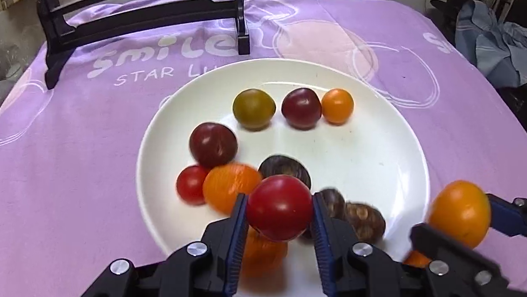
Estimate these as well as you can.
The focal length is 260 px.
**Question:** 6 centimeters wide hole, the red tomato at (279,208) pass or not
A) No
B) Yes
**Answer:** B

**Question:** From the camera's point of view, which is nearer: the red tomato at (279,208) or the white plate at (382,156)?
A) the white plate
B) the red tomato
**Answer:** B

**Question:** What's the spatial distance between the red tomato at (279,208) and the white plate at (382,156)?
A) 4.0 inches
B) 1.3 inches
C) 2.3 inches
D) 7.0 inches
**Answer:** D

